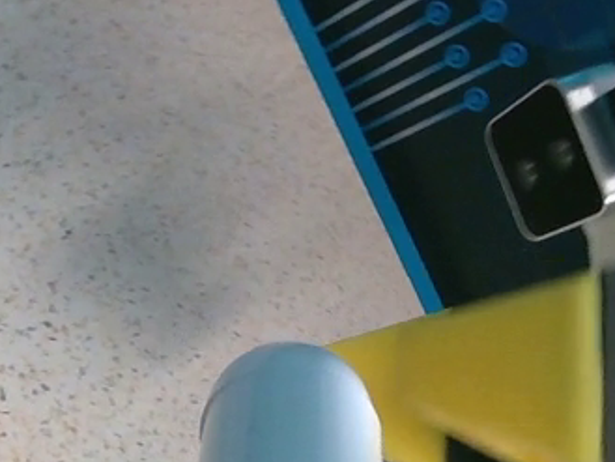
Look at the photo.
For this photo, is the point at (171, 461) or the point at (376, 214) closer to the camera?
point at (171, 461)
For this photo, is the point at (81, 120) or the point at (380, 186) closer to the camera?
point at (81, 120)
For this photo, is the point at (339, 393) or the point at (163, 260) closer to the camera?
point at (339, 393)
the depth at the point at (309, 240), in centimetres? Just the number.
46.4
